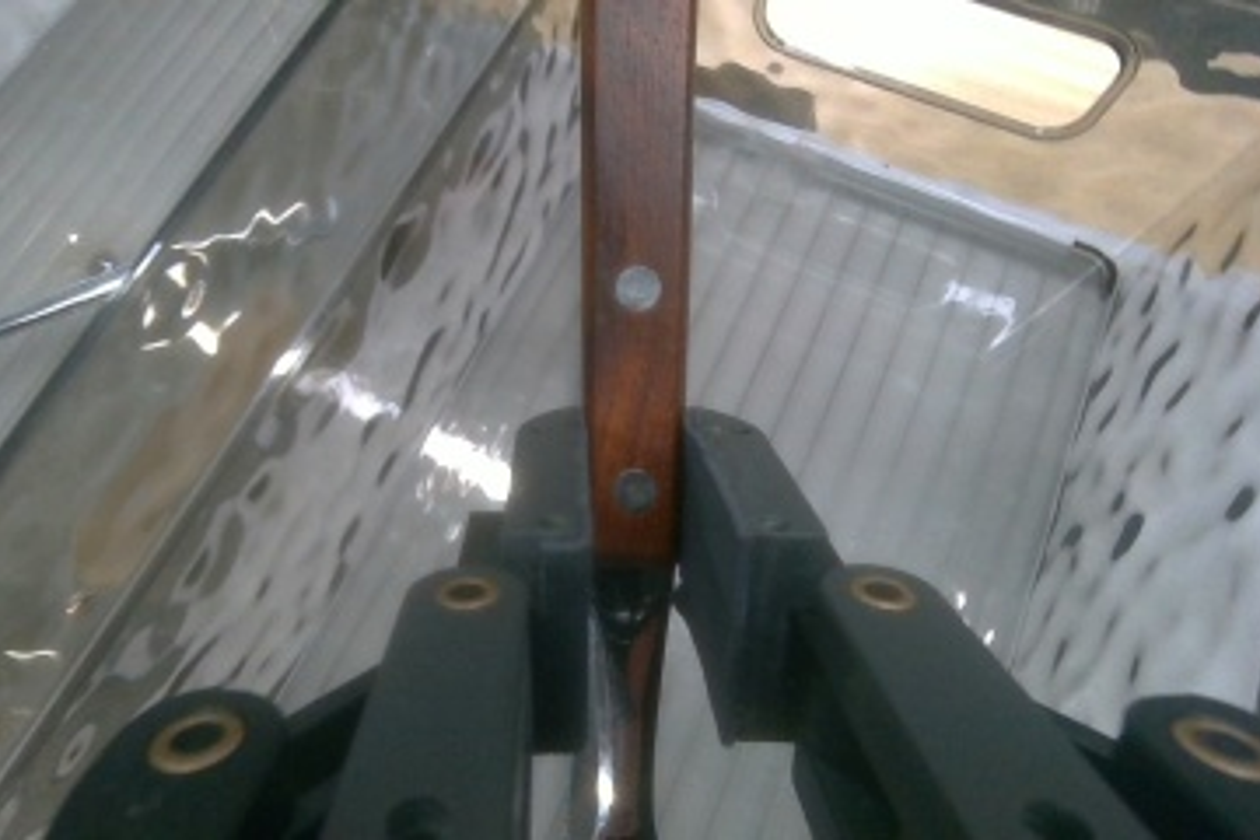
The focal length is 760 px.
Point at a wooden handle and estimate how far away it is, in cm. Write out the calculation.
Position in the image: (645, 194)
Edges: (582, 283), (687, 283)
Size in the image = 687 - 582 = 105 px
True size ≈ 1.2 cm
Depth = focal length * true size / size in the image = 760 * 1.2 / 105 = 8.7 cm
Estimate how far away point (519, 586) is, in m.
0.07
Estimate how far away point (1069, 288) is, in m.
0.21
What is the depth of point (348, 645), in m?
0.18
